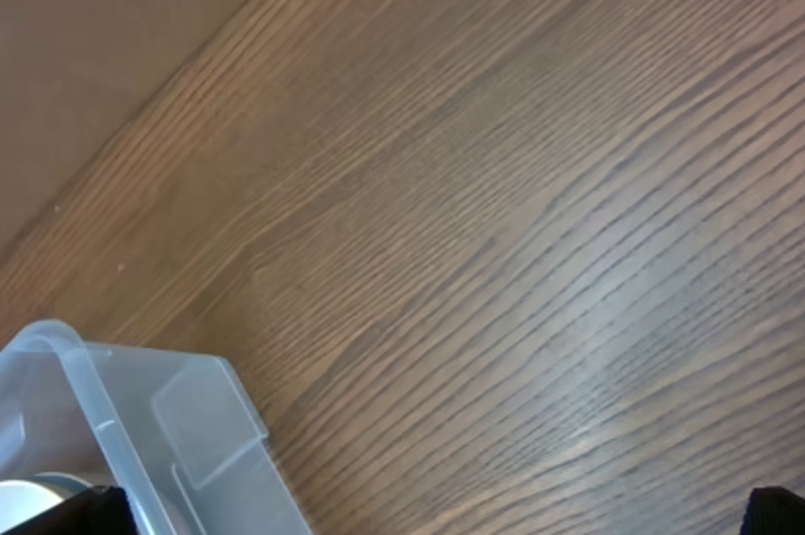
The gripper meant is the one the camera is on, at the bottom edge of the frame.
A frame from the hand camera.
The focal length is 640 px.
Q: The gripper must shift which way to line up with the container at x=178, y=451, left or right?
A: Left.
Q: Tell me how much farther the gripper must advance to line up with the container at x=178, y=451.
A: 25.8 centimetres.
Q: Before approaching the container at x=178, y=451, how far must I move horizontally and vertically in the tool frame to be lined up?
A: 16.3 centimetres left, then 19.5 centimetres down.
